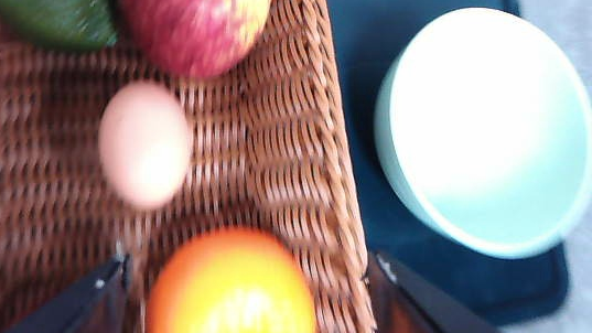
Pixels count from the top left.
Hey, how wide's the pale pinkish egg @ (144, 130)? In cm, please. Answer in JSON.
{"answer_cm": 4.3}
